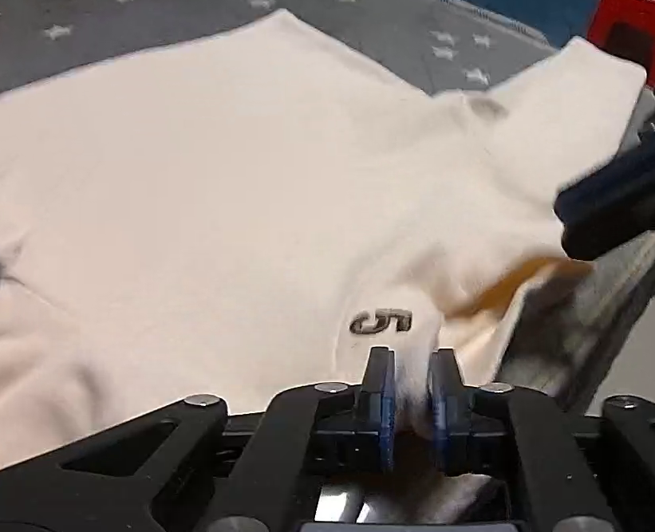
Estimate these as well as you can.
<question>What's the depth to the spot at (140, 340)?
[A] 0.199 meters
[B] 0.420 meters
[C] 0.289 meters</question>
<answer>[A] 0.199 meters</answer>
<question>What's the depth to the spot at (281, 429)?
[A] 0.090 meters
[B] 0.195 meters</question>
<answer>[A] 0.090 meters</answer>
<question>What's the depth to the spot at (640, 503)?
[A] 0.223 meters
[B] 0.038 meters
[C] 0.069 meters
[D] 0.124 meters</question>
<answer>[C] 0.069 meters</answer>
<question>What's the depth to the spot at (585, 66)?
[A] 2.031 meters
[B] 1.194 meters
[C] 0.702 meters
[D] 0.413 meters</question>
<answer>[D] 0.413 meters</answer>
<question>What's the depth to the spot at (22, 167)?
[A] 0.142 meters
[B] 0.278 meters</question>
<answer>[B] 0.278 meters</answer>
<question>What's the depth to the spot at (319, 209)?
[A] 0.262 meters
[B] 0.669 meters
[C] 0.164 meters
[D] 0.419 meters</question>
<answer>[A] 0.262 meters</answer>
